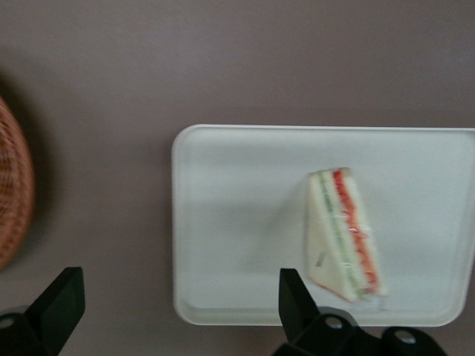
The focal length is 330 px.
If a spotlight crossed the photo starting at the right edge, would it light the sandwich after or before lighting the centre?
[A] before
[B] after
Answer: A
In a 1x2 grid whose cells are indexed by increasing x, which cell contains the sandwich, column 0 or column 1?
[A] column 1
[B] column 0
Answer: A
